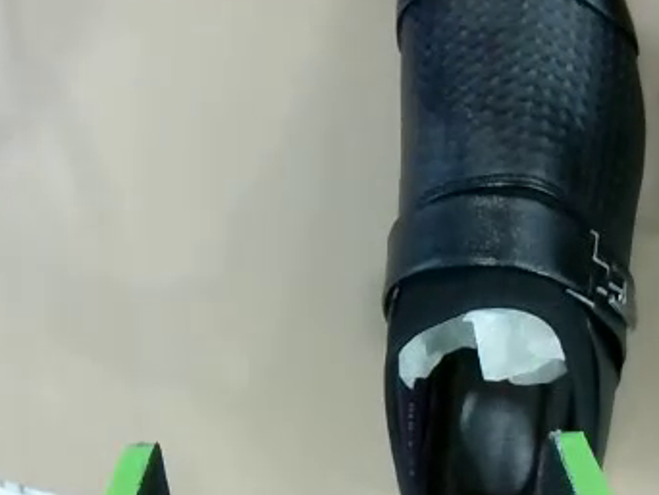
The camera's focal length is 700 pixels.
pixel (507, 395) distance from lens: 0.21 m
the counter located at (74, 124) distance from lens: 0.33 m
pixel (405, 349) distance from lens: 0.20 m
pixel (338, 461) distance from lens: 0.32 m
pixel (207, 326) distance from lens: 0.33 m
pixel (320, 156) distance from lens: 0.29 m
